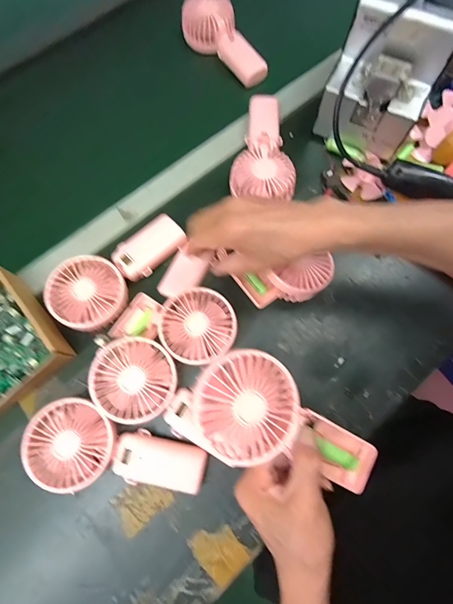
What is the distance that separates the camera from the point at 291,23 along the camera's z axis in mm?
1402

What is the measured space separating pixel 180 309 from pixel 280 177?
0.717 feet

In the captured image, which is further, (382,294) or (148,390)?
(382,294)

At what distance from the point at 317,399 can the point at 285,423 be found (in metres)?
0.131

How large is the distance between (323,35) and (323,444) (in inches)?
66.85

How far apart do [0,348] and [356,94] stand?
0.525m

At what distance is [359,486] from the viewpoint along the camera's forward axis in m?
0.290

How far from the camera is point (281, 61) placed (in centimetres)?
155.7

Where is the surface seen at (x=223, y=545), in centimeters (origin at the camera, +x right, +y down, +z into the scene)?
(-0.3, 25.9, 33.3)

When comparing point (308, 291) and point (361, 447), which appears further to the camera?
point (308, 291)

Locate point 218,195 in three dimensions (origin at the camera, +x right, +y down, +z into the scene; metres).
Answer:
(-0.011, -0.160, 0.471)

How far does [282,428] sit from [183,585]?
218mm

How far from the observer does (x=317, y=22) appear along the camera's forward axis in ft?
4.396

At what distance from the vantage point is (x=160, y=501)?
34.5cm

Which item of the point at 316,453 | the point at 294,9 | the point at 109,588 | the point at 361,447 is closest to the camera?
the point at 316,453

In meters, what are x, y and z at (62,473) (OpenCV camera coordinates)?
(-0.165, 0.173, 0.316)

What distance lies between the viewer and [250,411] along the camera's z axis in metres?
0.250

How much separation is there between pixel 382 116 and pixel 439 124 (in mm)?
111

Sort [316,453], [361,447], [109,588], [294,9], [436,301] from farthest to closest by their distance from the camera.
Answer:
1. [294,9]
2. [436,301]
3. [109,588]
4. [361,447]
5. [316,453]

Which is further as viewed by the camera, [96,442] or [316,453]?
[96,442]

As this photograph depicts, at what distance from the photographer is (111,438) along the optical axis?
0.330 m

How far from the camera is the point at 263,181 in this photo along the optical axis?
413 mm

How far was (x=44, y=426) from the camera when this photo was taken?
1.065 feet
